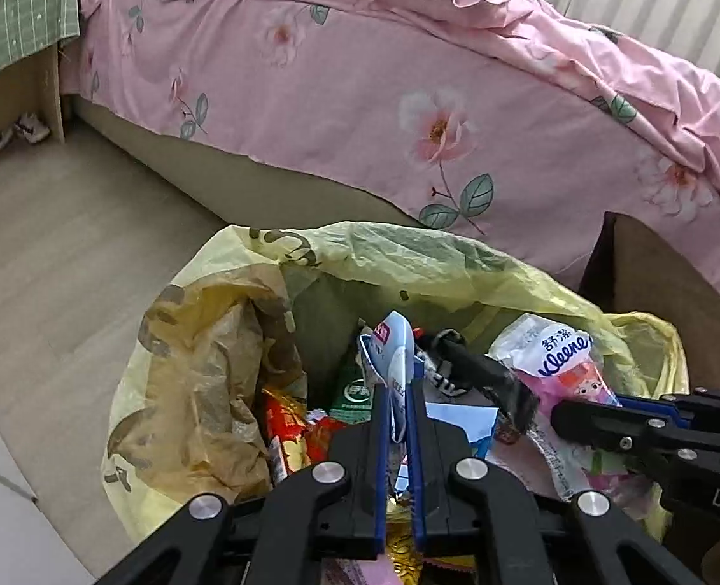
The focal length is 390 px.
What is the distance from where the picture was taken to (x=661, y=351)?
173 millimetres

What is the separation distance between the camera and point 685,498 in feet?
0.23

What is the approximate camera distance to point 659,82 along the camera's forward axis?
1.006ft

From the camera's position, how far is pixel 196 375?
0.12 m

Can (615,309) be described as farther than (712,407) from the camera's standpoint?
Yes

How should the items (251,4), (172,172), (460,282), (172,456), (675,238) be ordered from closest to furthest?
(172,456) → (460,282) → (675,238) → (251,4) → (172,172)

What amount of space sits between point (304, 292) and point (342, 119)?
456 mm

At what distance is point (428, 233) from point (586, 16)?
217.4 cm

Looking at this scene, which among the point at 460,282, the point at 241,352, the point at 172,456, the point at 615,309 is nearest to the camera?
the point at 172,456

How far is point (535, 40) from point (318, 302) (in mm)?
429

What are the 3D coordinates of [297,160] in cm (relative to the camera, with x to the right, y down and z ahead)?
(-10.8, -22.2, 63.0)

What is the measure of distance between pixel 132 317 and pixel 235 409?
698 millimetres

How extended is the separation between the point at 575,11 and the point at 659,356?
86.30 inches

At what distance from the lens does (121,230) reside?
0.81 metres

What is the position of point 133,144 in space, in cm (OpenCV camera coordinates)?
(-64.3, -41.3, 90.9)

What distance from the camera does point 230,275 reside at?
146 mm

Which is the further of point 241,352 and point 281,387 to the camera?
point 281,387

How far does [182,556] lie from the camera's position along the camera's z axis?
52mm

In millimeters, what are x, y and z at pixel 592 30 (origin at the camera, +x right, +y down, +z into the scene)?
(304, -361, 369)

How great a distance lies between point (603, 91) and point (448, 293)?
1.128 feet

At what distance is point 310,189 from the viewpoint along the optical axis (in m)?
0.65

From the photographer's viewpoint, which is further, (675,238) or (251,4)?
(251,4)

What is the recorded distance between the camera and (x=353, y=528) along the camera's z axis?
0.213 feet
